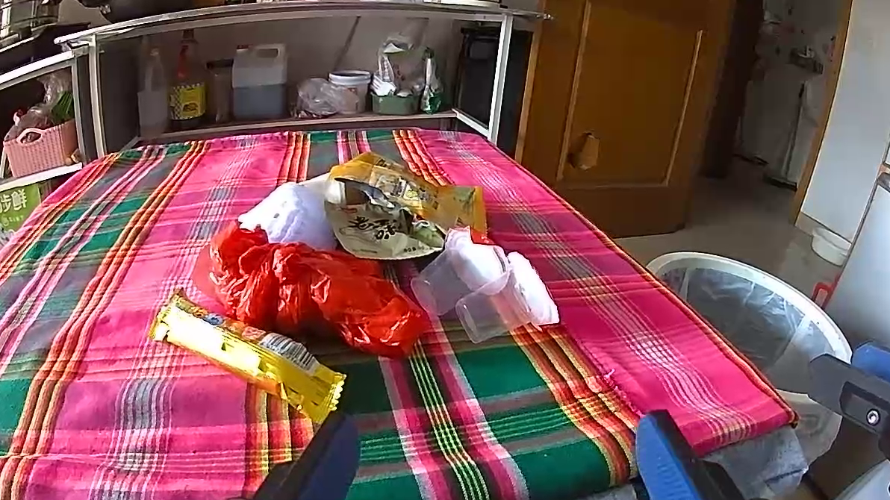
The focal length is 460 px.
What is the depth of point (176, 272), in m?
0.262
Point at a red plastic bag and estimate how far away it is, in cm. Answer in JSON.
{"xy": [288, 289], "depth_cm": 20.6}
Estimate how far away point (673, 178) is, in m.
1.609
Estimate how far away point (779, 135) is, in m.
3.039
